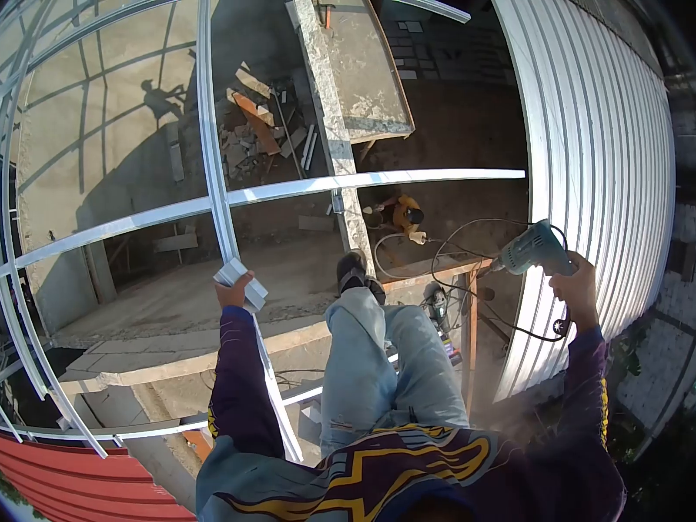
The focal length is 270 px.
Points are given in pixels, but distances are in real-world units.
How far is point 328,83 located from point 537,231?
1.01m

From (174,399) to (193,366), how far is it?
43.13 inches

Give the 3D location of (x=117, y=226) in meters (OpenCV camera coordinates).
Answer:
(-0.662, -0.098, 0.552)

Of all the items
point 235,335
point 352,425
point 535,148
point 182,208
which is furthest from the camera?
point 535,148

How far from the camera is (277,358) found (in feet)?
4.93

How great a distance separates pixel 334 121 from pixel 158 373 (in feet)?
4.41

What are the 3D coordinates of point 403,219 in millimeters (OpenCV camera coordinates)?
(656, -485, 3058)

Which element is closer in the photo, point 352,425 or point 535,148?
point 352,425

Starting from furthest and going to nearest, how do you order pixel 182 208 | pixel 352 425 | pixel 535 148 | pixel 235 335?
1. pixel 535 148
2. pixel 182 208
3. pixel 235 335
4. pixel 352 425

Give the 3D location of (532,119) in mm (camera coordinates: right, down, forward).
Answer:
(1417, -1043, 1446)

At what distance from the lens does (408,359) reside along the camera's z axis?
0.62m

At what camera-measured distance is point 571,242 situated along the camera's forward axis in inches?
76.28

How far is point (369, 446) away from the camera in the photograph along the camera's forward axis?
0.27 meters

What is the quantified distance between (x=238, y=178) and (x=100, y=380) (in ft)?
13.11

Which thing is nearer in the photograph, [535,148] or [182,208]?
[182,208]

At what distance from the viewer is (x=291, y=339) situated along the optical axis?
1067mm

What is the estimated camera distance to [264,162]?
4.00m

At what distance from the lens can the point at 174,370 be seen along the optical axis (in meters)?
0.90

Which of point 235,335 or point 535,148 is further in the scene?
point 535,148

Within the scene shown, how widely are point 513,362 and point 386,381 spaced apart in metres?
2.68

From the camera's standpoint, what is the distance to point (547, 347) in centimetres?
229.2

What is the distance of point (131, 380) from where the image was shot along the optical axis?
82.3 centimetres

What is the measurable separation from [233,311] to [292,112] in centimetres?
423.2
